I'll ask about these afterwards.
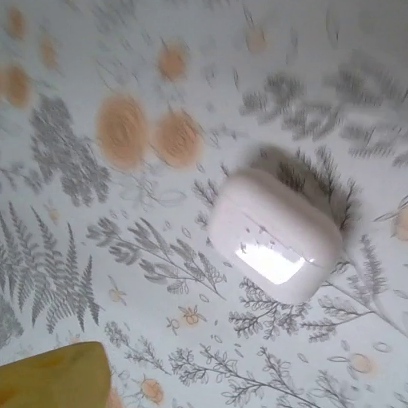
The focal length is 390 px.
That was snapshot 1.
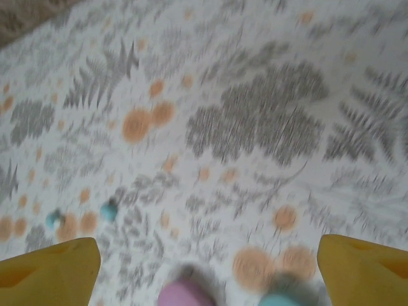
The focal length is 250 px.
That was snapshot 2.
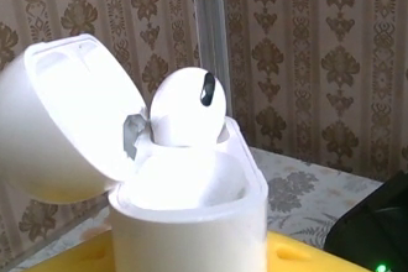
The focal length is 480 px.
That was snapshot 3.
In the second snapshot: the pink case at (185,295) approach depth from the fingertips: 8.0 cm
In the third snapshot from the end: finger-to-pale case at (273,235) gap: 7.1 cm
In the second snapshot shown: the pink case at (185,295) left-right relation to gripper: left
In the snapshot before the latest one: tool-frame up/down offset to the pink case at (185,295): down 14.1 cm
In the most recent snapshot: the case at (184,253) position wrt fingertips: left 0.1 cm, up 2.9 cm, back 2.7 cm
